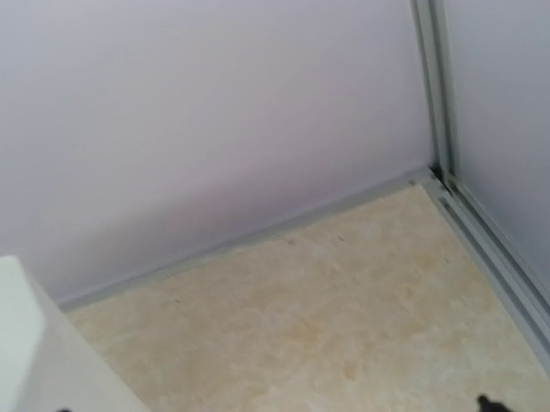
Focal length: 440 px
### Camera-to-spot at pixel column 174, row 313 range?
57.5 cm

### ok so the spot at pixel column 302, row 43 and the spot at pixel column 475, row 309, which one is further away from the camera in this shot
the spot at pixel column 302, row 43

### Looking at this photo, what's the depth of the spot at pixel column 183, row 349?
52.5 cm

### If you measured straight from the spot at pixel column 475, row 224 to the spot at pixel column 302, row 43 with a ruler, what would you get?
31.2 cm

